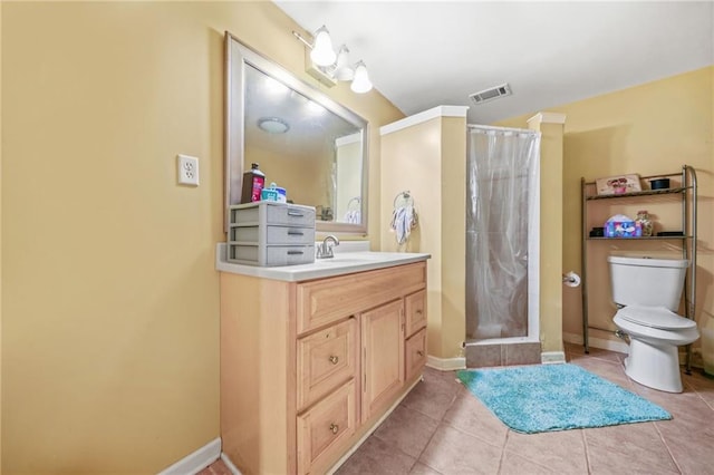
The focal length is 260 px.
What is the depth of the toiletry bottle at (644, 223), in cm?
201.6
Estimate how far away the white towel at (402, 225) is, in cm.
202.1
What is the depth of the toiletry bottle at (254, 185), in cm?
117.1
